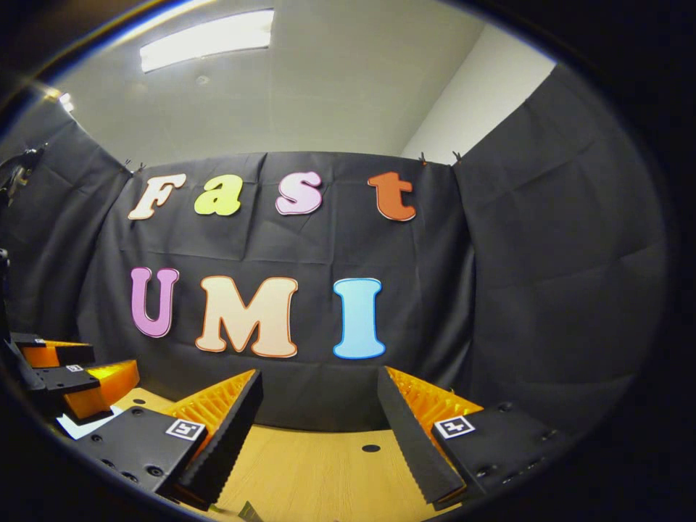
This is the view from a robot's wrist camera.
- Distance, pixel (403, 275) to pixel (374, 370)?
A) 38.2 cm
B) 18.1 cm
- A
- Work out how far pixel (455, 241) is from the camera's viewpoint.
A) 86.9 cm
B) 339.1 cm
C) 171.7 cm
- A
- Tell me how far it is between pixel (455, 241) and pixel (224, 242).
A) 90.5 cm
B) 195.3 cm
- A
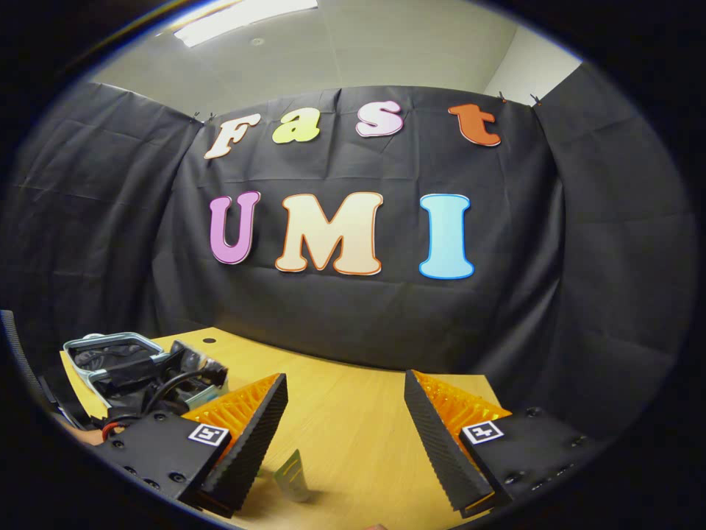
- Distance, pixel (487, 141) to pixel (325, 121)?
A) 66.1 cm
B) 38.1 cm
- A
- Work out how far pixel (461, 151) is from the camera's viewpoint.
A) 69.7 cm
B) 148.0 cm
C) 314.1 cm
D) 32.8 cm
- A
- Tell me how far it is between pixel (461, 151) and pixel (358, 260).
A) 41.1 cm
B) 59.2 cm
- B
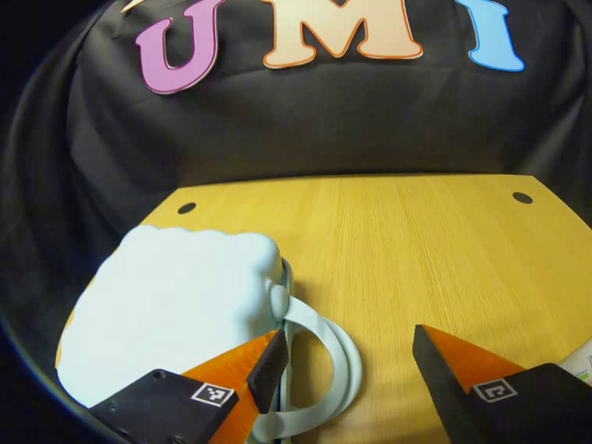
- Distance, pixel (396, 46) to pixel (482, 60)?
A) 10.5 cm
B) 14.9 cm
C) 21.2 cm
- C
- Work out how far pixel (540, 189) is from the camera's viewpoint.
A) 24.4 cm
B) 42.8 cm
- B
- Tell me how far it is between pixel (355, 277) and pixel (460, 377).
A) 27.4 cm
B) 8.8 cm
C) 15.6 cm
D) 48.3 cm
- A
